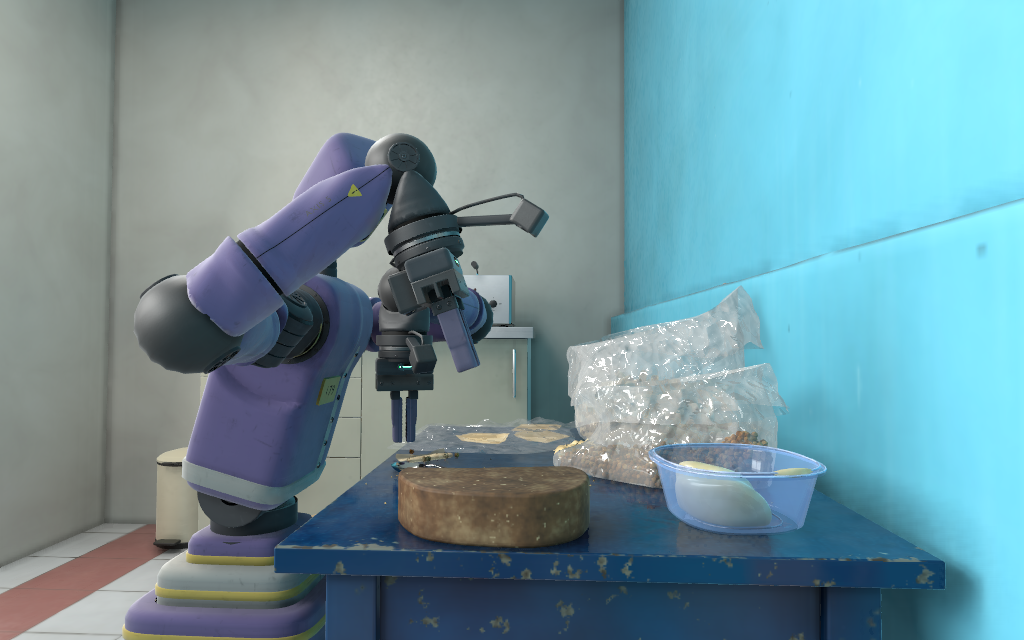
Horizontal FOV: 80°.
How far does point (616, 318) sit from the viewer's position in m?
2.529

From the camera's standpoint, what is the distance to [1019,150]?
46.9 cm

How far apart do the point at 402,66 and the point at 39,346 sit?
6.346 ft

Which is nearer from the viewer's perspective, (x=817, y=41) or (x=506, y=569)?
(x=506, y=569)

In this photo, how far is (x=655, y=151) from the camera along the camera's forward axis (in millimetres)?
1987

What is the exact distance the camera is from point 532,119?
9.098ft

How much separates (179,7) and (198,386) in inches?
70.61

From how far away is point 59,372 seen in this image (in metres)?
2.557

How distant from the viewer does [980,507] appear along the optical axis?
0.426m

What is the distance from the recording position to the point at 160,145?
112.55 inches

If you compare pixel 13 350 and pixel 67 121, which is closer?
pixel 13 350

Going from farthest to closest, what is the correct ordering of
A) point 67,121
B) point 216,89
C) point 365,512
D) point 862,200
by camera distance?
point 216,89, point 67,121, point 862,200, point 365,512

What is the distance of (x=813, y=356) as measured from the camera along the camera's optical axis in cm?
68.9

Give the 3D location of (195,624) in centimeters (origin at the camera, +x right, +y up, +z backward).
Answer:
(-40.6, -39.0, -77.8)

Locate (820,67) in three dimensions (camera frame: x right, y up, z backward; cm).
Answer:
(41.0, 33.5, -80.6)

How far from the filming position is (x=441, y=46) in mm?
2804

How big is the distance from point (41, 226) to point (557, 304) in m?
2.156

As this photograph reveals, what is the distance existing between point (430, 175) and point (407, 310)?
12.1cm

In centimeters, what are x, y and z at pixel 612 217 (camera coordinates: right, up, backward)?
(45.4, 46.3, -274.2)

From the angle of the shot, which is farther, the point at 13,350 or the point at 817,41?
the point at 13,350

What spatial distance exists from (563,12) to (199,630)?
9.093 feet

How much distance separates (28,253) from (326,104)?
53.24 inches

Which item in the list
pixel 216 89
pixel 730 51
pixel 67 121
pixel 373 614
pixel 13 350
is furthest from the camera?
pixel 216 89
